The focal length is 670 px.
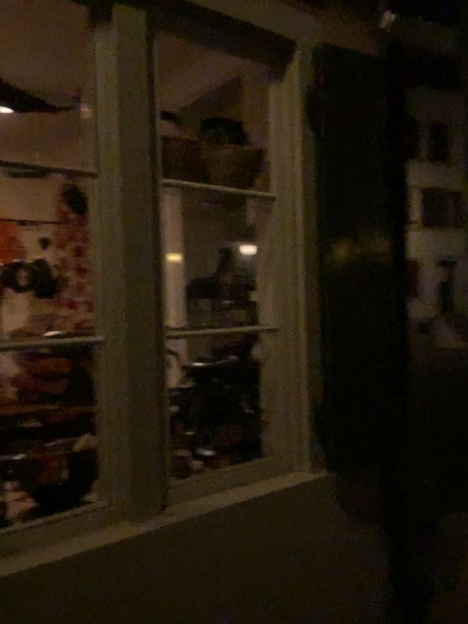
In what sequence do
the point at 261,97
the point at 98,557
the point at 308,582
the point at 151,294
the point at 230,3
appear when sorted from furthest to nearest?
the point at 261,97
the point at 308,582
the point at 230,3
the point at 151,294
the point at 98,557

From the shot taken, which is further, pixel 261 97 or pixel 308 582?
pixel 261 97

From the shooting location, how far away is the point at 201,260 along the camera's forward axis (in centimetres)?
357

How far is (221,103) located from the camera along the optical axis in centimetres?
341

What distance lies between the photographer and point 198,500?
2100 millimetres

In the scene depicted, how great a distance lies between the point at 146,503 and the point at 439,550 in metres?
1.37

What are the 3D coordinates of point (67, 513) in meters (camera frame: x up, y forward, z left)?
(-0.57, 1.91, 0.47)

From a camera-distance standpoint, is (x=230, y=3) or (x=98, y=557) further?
(x=230, y=3)

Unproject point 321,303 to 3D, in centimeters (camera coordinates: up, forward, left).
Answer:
(3, 240, -31)

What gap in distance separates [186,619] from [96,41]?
1.72 metres

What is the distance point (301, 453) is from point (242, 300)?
2.08 feet

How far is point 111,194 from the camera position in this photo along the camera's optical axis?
1.95 metres

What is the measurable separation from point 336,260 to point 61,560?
1348 mm

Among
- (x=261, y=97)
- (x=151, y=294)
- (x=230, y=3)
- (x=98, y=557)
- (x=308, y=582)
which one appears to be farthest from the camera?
(x=261, y=97)

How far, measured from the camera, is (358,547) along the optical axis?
101 inches

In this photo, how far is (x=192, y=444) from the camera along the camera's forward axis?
235 cm

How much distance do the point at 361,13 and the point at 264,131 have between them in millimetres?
601

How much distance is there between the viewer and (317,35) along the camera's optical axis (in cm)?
245

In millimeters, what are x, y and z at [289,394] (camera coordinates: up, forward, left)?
(-298, 2416, -201)

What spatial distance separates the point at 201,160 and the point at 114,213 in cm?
47

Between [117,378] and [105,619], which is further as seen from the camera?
[117,378]

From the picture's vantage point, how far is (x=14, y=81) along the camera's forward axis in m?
3.22

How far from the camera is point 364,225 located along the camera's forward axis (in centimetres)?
248
